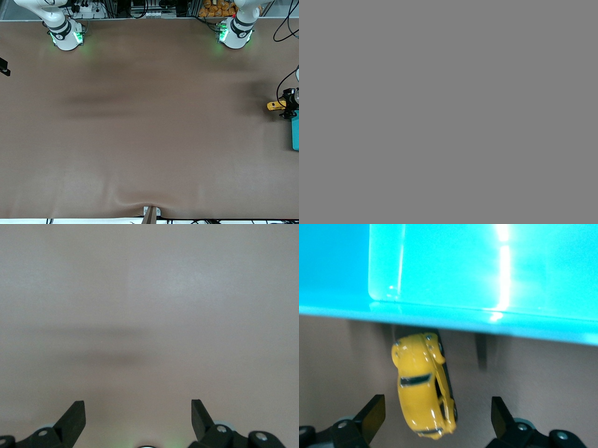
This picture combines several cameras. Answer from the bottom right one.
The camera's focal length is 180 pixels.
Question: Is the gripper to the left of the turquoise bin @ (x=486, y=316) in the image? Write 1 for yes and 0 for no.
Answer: 1

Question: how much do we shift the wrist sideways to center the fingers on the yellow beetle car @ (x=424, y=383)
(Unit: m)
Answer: left 0.012 meters

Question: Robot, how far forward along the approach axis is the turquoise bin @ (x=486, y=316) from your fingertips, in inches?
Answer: about 0.2 inches

